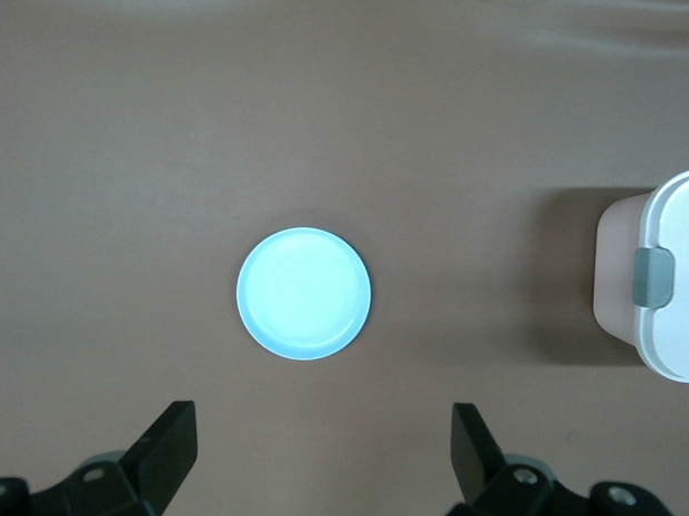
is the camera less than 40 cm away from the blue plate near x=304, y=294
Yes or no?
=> No
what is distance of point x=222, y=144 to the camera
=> 0.607 m
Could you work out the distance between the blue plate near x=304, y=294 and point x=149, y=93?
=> 0.351 m
